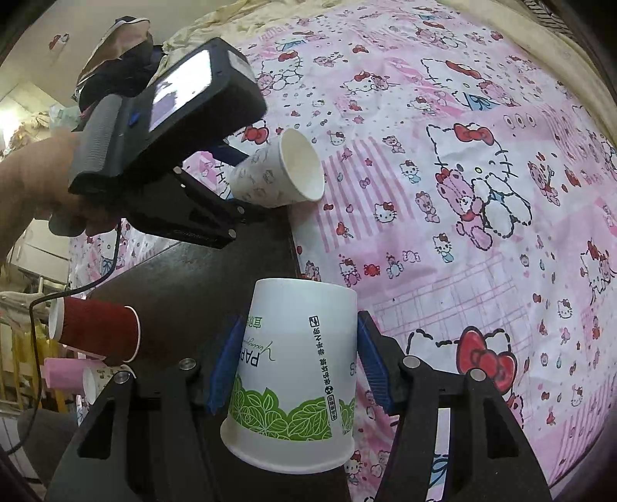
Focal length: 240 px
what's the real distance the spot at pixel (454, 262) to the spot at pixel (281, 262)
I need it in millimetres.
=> 150mm
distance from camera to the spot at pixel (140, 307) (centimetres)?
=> 27.9cm
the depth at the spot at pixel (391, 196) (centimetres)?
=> 18.5cm
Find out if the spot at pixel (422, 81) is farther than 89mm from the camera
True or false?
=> True
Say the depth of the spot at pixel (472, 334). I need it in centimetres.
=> 12.8cm
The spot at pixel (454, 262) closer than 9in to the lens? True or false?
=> True
